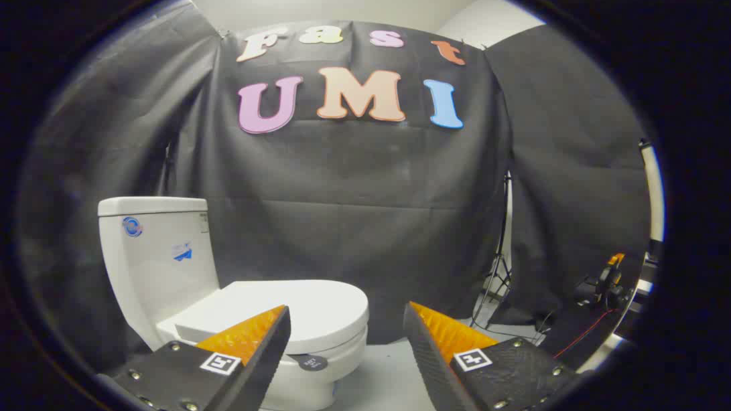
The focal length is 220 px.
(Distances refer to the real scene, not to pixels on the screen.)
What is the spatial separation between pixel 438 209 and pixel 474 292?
491mm

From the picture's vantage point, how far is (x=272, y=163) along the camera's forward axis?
0.76 m

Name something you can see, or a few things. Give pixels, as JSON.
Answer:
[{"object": "toilet lid", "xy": [309, 308]}, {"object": "tank", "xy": [152, 258]}]

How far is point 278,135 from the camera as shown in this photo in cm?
77.2

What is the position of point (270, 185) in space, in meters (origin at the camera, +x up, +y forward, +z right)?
(0.093, 0.756, -0.348)

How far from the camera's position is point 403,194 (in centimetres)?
81.9

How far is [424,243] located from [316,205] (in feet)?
1.43

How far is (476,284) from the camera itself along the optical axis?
0.86 meters

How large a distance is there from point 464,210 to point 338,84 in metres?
0.80

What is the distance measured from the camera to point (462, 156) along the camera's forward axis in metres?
0.84

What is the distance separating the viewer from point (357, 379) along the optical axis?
43.6cm

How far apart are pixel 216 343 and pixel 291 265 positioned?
73.9 cm

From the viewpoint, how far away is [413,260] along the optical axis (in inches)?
31.74

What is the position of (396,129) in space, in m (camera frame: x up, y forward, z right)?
(0.352, 0.834, 0.127)

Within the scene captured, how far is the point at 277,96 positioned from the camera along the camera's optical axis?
2.554 ft
